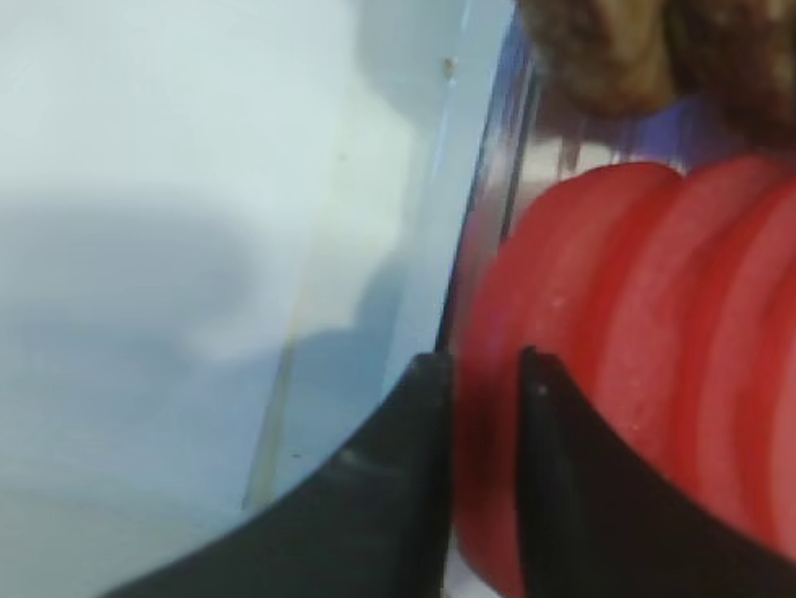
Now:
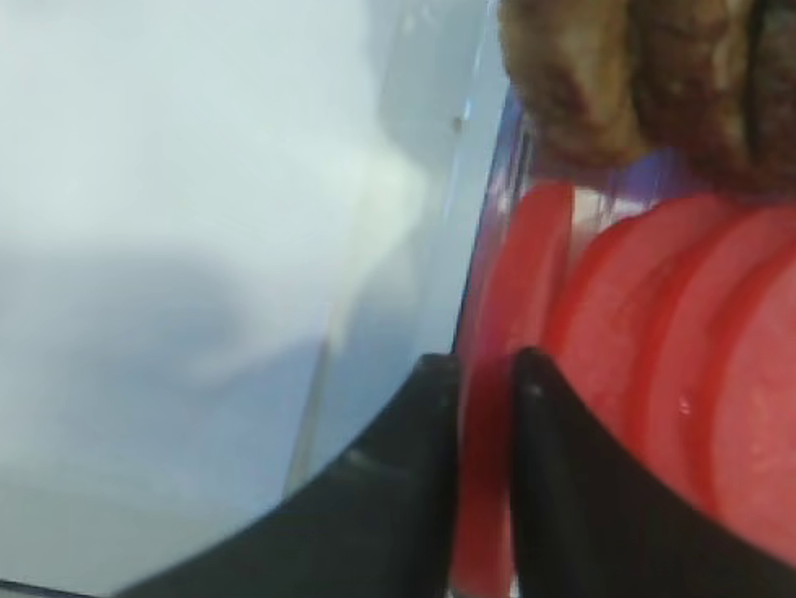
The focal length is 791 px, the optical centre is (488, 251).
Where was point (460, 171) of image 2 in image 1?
[450, 125]
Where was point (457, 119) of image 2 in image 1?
[447, 61]
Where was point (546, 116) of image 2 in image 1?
[560, 50]
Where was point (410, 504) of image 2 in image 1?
on the gripper
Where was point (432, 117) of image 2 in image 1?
[418, 62]
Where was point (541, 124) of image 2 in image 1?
[553, 61]
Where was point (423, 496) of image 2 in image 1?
on the gripper
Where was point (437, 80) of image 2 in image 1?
[424, 18]
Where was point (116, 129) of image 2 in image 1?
[45, 74]
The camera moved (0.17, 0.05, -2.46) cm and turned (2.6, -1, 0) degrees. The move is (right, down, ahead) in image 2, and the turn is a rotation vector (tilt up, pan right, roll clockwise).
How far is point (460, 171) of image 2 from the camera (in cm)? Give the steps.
Match in image 1: (450, 125)
Lens distortion: small
Corrected for the turn = (450, 125) rotated by (-2.6, 1, 0) degrees = (464, 162)
Parallax in y = 162 - 171 = -9 px, too small to triangulate
Depth ≈ 18.9 cm
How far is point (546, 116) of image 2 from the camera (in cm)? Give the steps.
Match in image 1: (560, 50)
Lens distortion: small
Corrected for the turn = (560, 50) rotated by (-2.6, 1, 0) degrees = (573, 87)
Parallax in y = 87 - 116 = -29 px
Pixels from centre = 87 - 251 = -164 px
Depth = (focal length · move down - pixels from centre · move ahead) / parallax = (791 · 0.05 - (-164) · (-2.46)) / (-29) = (39.55 - 403.44) / (-29) = -363.89 / (-29) = 12.5 cm
